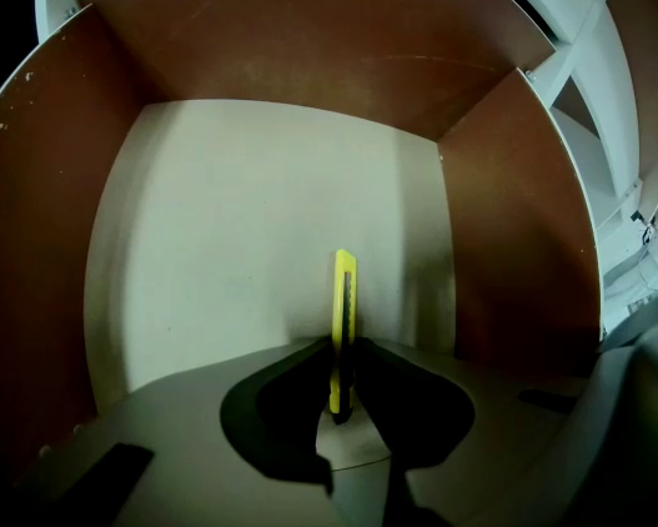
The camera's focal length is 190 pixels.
<question>Roughly how far is the point at x=187, y=205 from the yellow knife at x=342, y=299 in the actual scene (millimeters)? Roughly is fine.</question>
<answer>107</answer>
<question>What's the distance to the yellow knife at x=342, y=299 from the camera position (millimeters)? Roughly is fine.</question>
<answer>114</answer>
<question>depth of the point at x=300, y=206
Use millimeters. Roughly is fine.</question>
<answer>107</answer>
<question>Estimate depth: the point at x=330, y=130. Use millimeters. Roughly is fine.</question>
<answer>115</answer>
<question>How much distance lies between the point at x=300, y=206 and the point at x=382, y=225, point to point (millimeters)? Roughly is fine.</question>
<answer>54</answer>
<question>How far back from the lens is the point at x=382, y=225 (millimeters)? Roughly is fine.</question>
<answer>118</answer>
